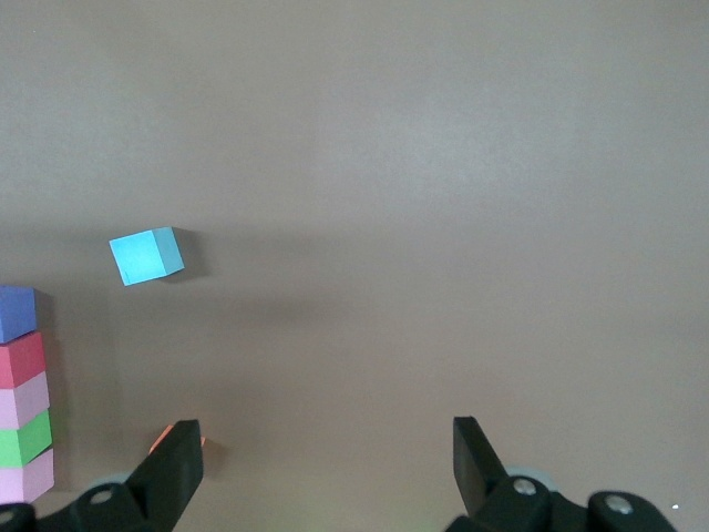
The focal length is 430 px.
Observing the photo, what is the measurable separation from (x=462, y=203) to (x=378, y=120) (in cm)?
15.8

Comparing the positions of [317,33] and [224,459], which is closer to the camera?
[317,33]

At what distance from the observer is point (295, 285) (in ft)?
2.00

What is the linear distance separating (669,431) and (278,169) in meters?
0.69

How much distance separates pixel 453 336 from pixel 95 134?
570 millimetres

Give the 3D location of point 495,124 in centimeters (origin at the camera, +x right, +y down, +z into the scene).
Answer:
(18.2, -18.8, 56.1)

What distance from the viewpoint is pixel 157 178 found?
586mm

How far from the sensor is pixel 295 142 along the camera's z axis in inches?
22.55

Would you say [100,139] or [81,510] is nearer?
[81,510]

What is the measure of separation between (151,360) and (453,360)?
1.477ft

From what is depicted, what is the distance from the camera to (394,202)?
0.58 m

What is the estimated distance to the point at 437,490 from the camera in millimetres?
667

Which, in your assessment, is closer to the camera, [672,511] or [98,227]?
[98,227]

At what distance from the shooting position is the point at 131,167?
0.58 metres

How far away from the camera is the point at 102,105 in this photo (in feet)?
1.87

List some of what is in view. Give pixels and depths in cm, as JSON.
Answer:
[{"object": "light-blue cube", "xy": [146, 256], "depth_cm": 54.5}]

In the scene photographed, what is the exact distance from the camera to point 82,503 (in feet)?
0.33

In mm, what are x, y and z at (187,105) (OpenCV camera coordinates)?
(-226, -216, 568)
